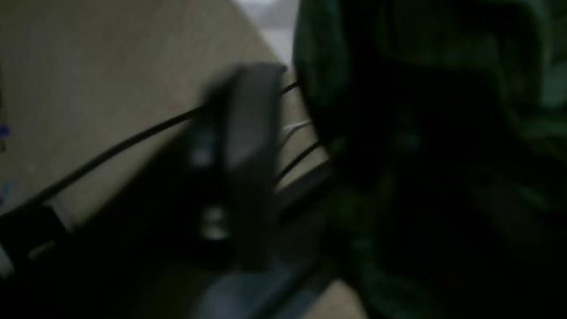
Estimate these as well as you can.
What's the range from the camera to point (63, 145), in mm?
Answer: approx. 1693 mm
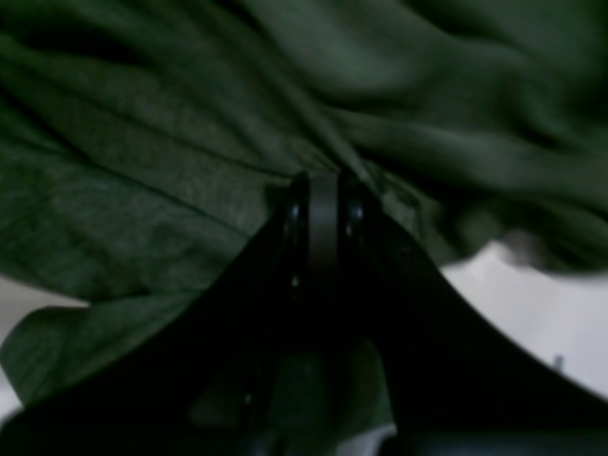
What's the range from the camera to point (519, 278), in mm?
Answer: approx. 111 mm
